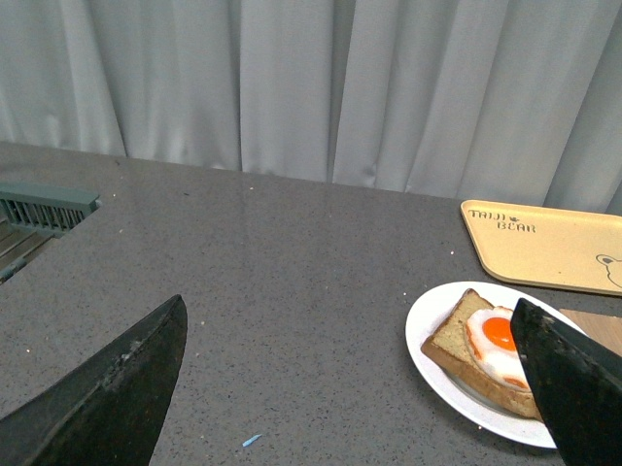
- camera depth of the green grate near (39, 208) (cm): 67
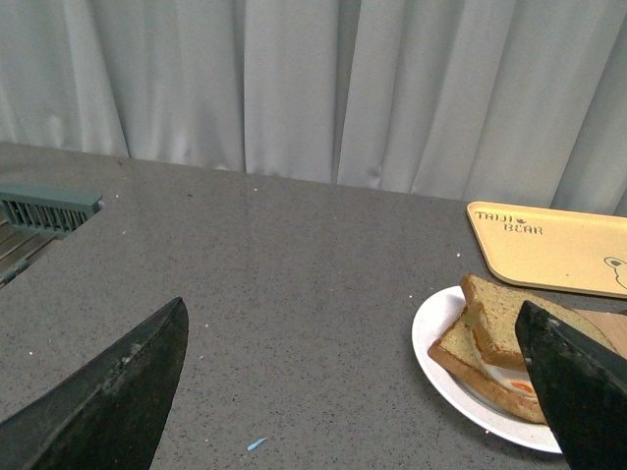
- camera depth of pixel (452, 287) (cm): 48
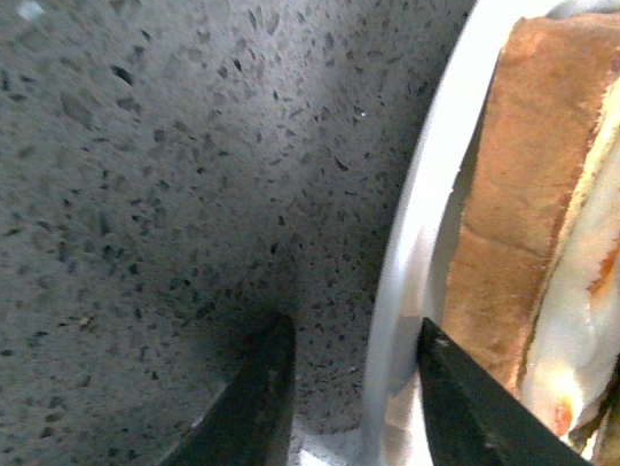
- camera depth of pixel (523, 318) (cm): 10
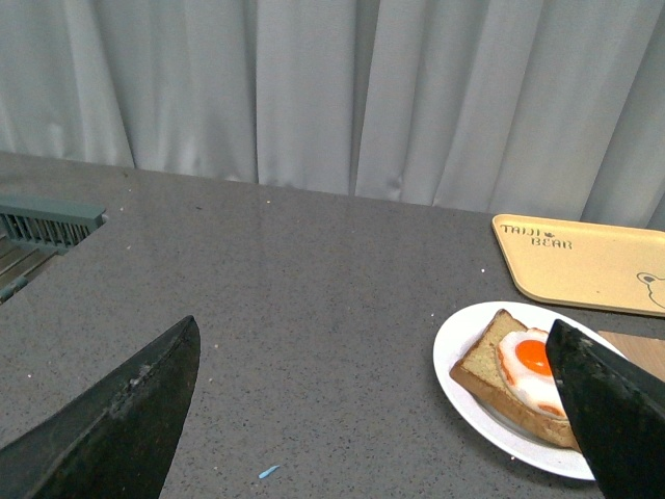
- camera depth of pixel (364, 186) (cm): 74
